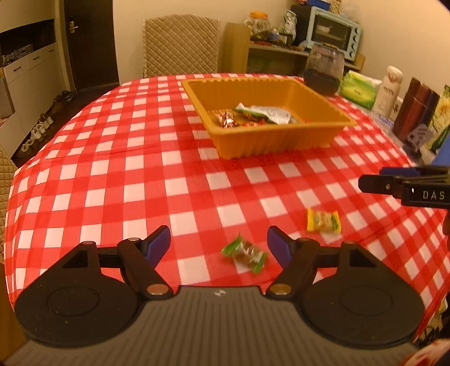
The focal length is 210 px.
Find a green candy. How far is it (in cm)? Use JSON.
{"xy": [245, 254], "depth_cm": 18.9}
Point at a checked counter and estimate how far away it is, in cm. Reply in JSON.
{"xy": [113, 157], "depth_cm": 29.3}
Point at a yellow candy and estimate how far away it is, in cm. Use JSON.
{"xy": [324, 221], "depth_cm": 22.5}
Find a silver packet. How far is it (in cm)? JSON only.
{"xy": [267, 112], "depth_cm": 36.5}
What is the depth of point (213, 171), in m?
0.289
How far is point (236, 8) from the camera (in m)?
1.046
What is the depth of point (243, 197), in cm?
26.0
